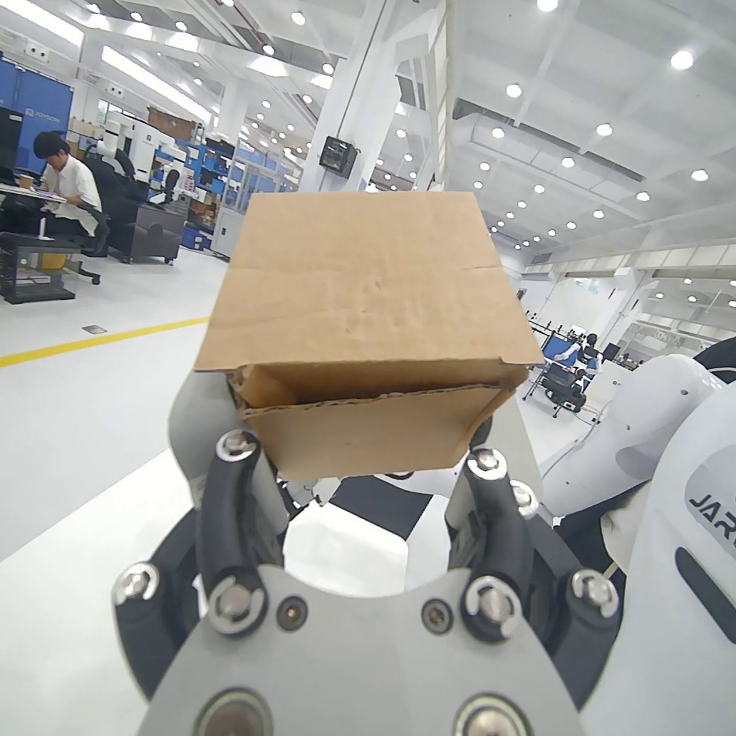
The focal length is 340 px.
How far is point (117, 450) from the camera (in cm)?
155.4
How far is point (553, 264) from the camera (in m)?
7.403
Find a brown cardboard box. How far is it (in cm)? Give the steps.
Location: (367, 329)
Endpoints: (205, 337), (531, 331)
Size in the image = √((531 − 205)² + (337 − 331)²) = 326 px
Real size ≈ 8.3 cm
Depth = focal length × real size / size in the image = 340 × 8.3 / 326 = 8.7 cm
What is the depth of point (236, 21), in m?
5.297
